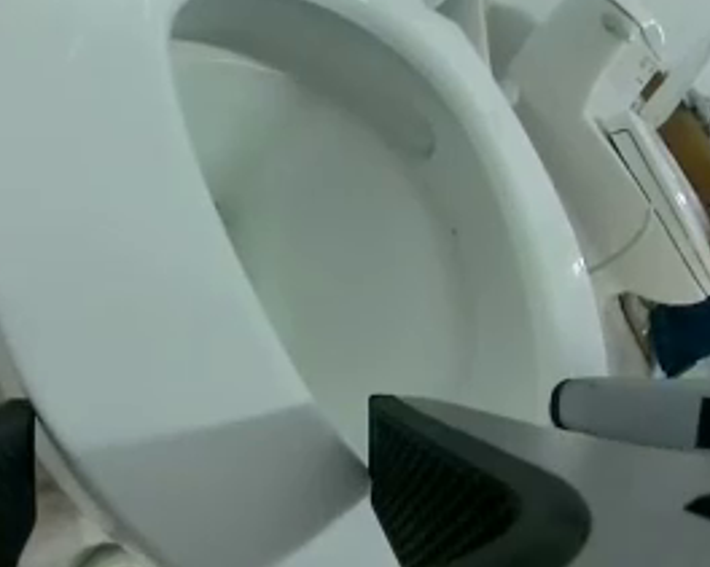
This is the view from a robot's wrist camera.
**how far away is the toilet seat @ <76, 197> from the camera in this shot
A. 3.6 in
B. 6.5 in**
A

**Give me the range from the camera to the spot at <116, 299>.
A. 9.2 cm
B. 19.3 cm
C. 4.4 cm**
A

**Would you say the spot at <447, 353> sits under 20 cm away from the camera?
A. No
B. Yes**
A

